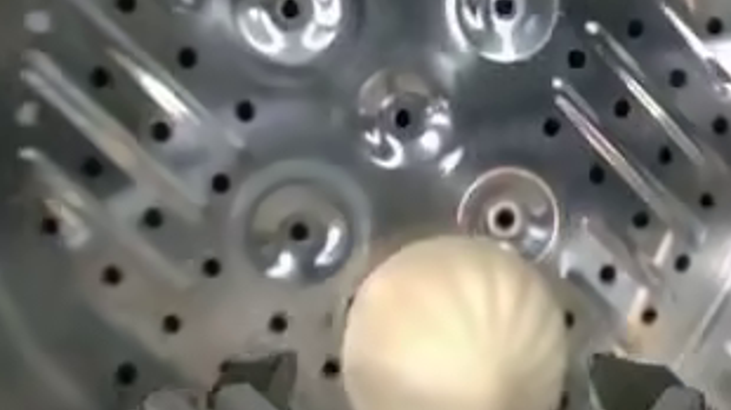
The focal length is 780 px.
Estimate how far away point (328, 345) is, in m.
0.271
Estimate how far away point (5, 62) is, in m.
0.234
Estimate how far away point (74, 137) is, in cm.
24.5
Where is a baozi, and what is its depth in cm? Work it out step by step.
Location: (458, 328)
Edges: (343, 339), (569, 339)
Apparent size = 569 - 343 = 226 px
Actual size ≈ 7.3 cm
Distance = focal length · actual size / apparent size = 780 · 7.3 / 226 = 25.2 cm
